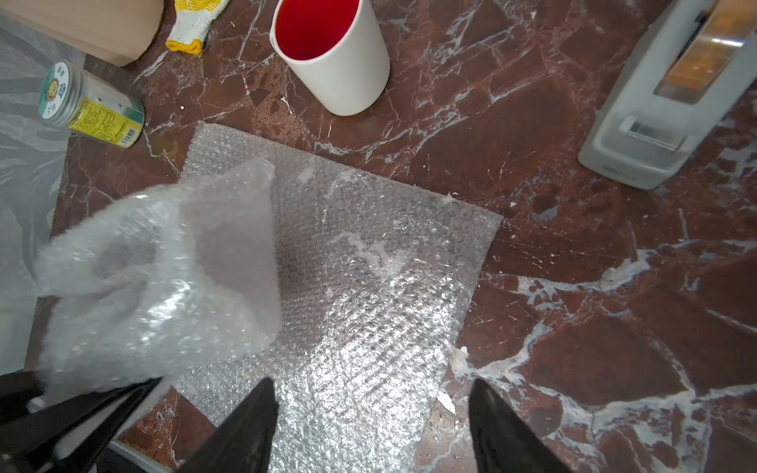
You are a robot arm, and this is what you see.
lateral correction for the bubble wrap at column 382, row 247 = right
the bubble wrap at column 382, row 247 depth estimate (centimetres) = 26
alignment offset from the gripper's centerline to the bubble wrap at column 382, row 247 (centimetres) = 1 right and 3 down
